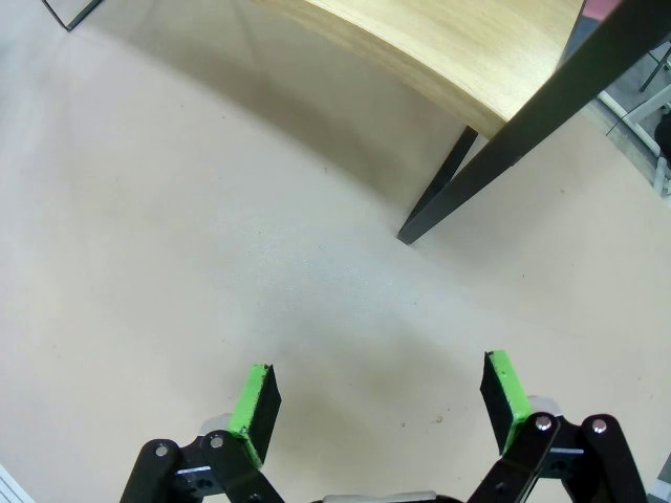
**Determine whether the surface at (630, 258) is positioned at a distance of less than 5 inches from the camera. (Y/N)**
N.

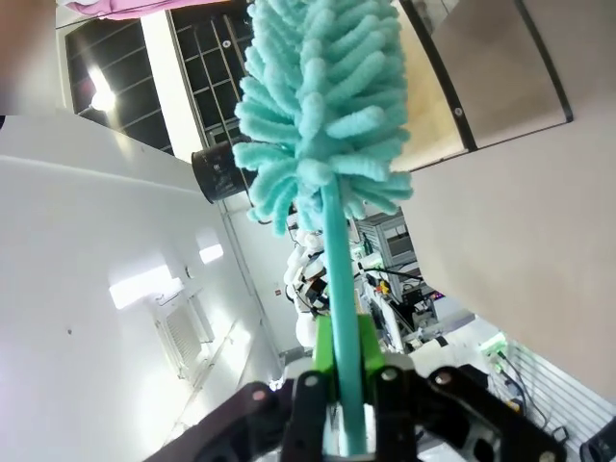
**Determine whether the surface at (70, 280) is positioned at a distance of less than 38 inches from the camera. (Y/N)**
N.

